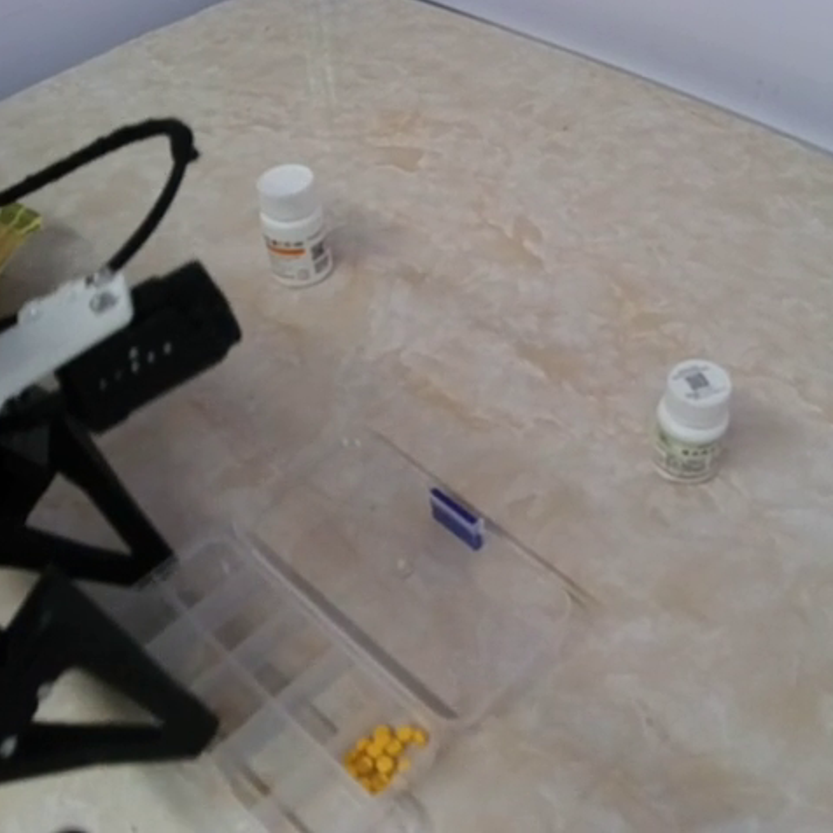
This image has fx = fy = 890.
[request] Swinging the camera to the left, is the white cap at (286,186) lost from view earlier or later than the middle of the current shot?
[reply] later
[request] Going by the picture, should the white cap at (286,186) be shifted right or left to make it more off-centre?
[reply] left
